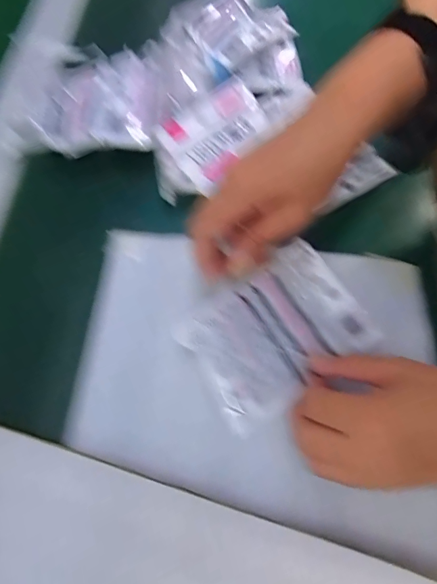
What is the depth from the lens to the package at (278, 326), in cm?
29.9
